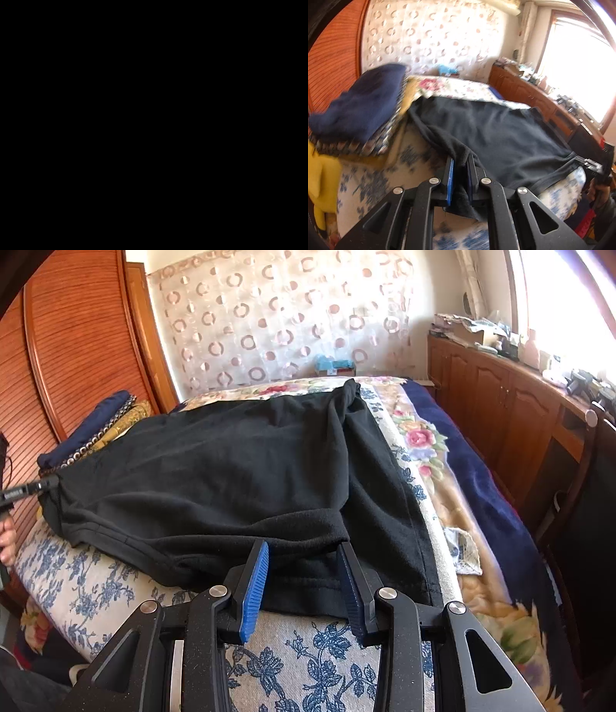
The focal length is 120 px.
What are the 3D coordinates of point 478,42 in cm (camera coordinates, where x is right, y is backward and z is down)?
(29.5, -163.9, -148.6)

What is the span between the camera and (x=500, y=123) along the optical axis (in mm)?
328

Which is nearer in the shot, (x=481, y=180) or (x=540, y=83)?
(x=481, y=180)

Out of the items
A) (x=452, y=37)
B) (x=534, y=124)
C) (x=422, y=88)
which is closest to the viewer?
(x=534, y=124)

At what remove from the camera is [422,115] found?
0.863 ft

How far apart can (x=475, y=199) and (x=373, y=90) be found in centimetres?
23.0

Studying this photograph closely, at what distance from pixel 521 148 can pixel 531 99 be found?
4.644 feet

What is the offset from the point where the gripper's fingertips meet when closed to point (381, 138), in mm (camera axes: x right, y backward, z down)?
(-106, -1, -20)

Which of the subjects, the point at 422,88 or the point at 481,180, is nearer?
the point at 481,180

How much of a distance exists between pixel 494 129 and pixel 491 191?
0.245 m

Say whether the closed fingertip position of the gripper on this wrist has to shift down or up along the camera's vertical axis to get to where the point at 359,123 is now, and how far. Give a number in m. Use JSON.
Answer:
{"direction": "up", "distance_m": 0.040}

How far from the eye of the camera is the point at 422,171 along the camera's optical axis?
175 mm

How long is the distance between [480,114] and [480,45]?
198.3cm

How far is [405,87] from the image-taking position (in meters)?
0.286

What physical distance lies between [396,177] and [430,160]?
2.64 inches

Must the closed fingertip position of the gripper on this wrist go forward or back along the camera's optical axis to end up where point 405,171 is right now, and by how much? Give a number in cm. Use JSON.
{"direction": "forward", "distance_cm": 3.6}

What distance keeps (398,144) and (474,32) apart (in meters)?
2.128

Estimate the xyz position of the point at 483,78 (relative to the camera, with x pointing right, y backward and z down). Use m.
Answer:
(0.448, -2.173, -0.973)

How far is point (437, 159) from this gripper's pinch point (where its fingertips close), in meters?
0.082

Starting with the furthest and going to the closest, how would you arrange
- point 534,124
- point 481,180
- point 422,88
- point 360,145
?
point 422,88 → point 534,124 → point 360,145 → point 481,180

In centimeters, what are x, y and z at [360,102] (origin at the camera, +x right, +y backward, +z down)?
(-16.1, -13.5, -4.0)

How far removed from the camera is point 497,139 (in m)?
0.269

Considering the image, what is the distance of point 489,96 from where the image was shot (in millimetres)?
1217

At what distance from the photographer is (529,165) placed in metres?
0.217

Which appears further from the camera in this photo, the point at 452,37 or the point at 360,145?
the point at 452,37

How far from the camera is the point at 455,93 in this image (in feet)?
3.456

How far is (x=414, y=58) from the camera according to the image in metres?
1.586
